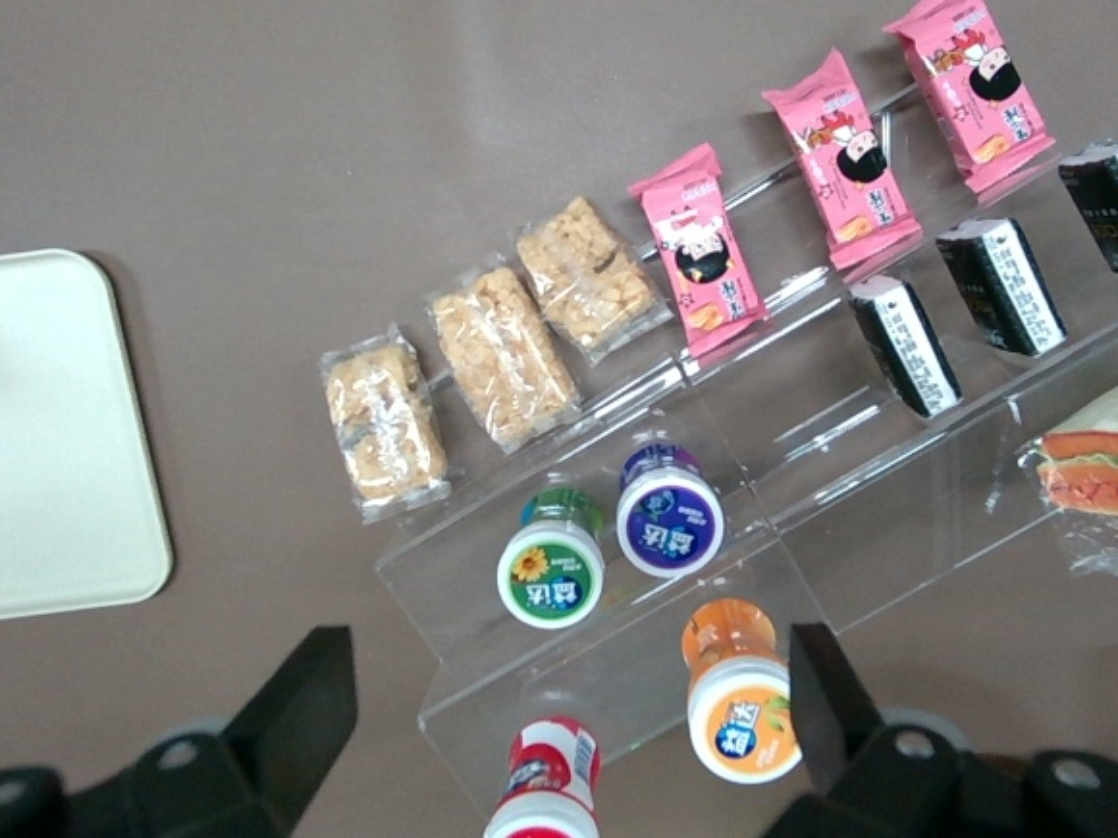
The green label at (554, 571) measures 43 mm across.
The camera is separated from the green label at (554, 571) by 383 mm.
